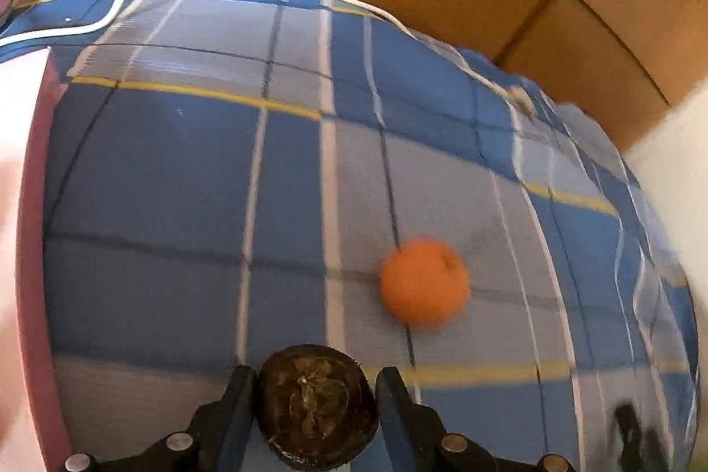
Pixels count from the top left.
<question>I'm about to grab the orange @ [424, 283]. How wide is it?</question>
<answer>4.0 centimetres</answer>
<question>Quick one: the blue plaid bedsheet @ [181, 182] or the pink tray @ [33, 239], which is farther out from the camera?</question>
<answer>the blue plaid bedsheet</answer>
